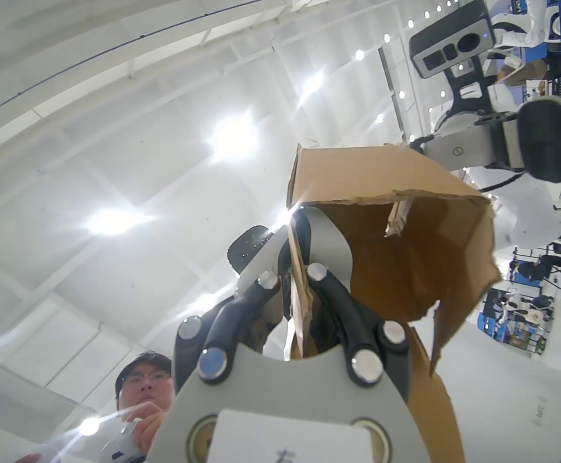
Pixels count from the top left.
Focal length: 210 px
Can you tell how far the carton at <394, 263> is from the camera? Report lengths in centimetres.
16.9cm
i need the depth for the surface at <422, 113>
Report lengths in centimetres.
559.7cm
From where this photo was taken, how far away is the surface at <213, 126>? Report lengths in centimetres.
374.1cm
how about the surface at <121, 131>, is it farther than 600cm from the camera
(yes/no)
No
